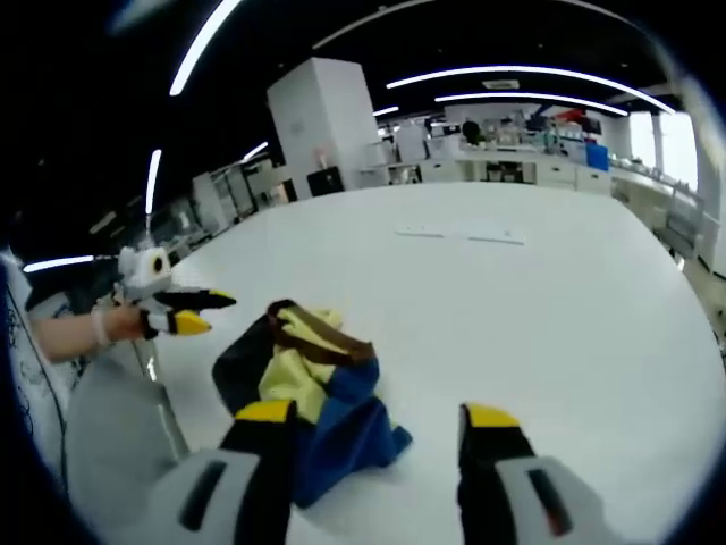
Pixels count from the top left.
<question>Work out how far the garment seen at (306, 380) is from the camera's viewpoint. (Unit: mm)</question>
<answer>About 203 millimetres from the camera.</answer>
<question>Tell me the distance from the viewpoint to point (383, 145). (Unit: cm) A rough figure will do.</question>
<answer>Its depth is about 240 centimetres.</answer>
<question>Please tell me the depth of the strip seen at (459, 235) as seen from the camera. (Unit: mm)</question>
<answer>The depth is 455 millimetres.</answer>
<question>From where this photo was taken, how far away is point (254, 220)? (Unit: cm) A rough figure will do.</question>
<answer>143 centimetres.</answer>
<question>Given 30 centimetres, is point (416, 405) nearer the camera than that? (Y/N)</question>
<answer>Y.</answer>
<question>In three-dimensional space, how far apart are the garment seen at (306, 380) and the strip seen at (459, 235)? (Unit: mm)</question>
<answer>~400 millimetres</answer>
